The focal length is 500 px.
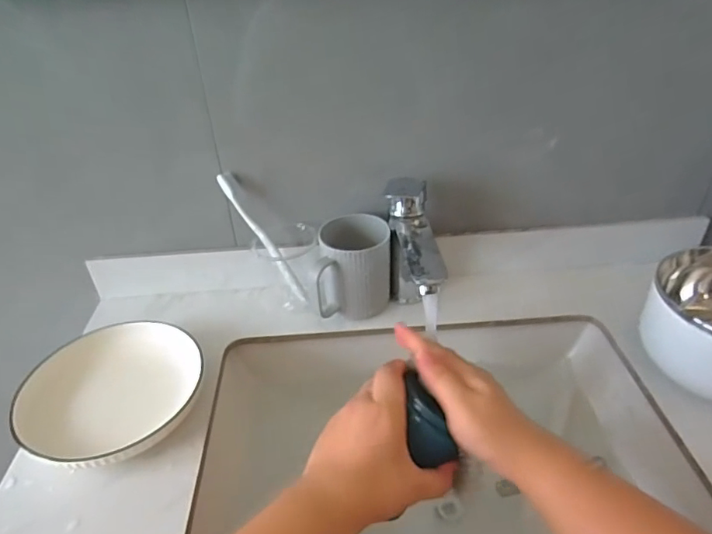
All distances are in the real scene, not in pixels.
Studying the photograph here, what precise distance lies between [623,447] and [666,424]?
0.197 ft

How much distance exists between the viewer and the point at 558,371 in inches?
23.62

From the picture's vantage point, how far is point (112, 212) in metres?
0.672

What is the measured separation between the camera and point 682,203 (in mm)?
649

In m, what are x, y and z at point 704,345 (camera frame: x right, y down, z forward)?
(0.315, 0.070, 0.456)

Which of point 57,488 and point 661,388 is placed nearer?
point 57,488

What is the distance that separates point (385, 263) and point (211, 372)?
8.94 inches

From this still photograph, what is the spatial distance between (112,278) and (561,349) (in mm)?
571

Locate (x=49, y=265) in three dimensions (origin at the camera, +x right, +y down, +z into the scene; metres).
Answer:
(-0.418, -0.003, 0.688)

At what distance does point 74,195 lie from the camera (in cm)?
65.6

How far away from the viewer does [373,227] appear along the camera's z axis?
60.8 centimetres

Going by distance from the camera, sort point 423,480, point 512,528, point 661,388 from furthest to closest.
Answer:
1. point 661,388
2. point 512,528
3. point 423,480

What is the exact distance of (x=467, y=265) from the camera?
65.1cm

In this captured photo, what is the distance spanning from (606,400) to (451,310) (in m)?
0.198

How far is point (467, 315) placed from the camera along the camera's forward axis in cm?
63.1

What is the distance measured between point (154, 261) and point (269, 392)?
8.88 inches

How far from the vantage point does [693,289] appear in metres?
0.510

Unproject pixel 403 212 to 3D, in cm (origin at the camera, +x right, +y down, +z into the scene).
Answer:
(5.3, -6.1, 56.6)

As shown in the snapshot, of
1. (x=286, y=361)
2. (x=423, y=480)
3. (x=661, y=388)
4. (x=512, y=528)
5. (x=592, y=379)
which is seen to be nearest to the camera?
(x=423, y=480)

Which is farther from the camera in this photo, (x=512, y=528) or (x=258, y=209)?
(x=258, y=209)

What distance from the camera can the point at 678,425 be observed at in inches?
18.61

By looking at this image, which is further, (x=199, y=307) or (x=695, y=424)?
(x=199, y=307)

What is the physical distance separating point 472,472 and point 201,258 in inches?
16.49
